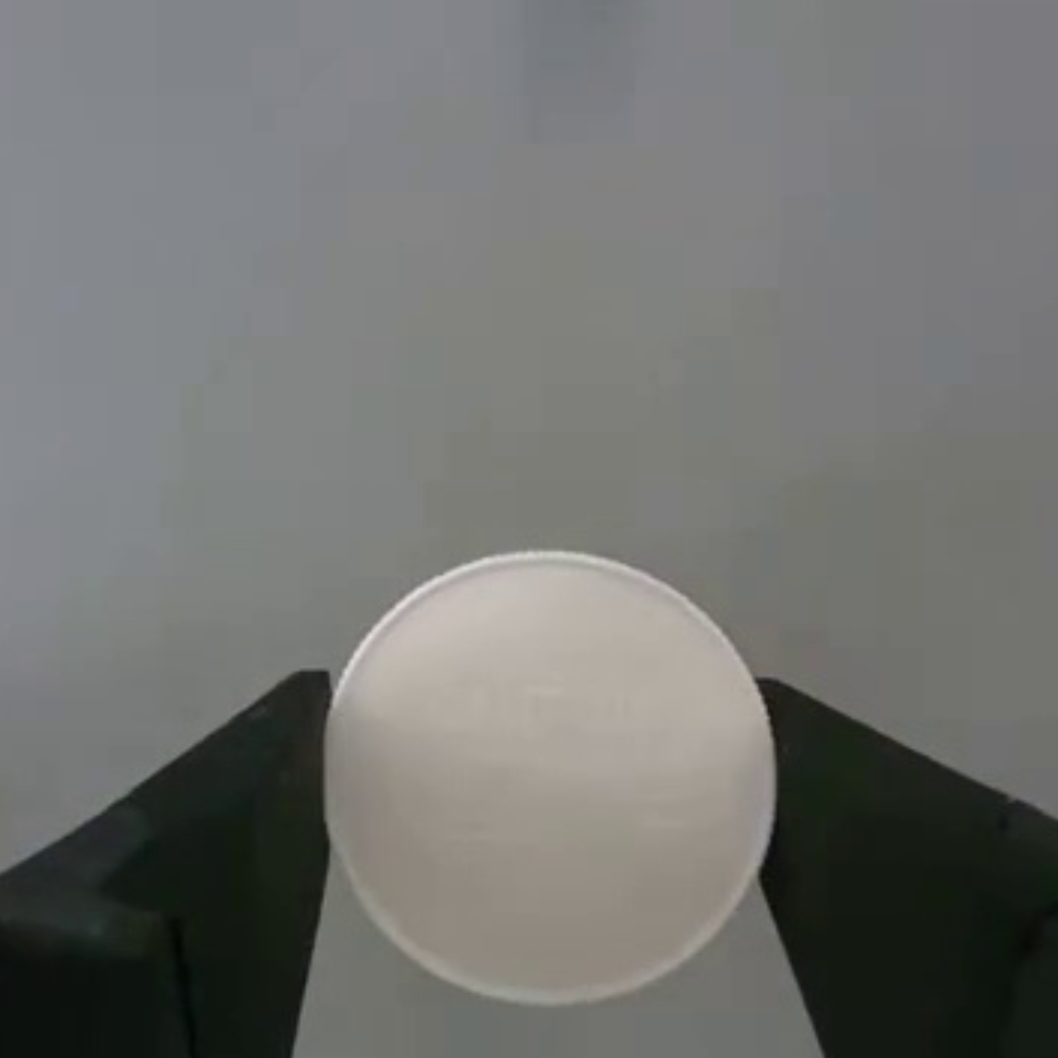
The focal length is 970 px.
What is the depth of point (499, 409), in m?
0.201
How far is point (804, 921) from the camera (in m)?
0.089
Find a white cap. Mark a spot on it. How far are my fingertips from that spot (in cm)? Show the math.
Where the fingertips would meet: at (542, 718), depth: about 11.0 cm
White cap: at (552, 771), depth: about 10.0 cm
Forward = object depth - fingertip depth = 10.0 - 11.0 = -1.0 cm
Right of the fingertips: about 0.0 cm
Down from the fingertips: about 0.4 cm
Total distance = sqrt(forward^2 + right^2 + down^2) = sqrt((-1.0)^2 + 0.0^2 + 0.4^2) = 1.1 cm
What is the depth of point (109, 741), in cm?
19.9
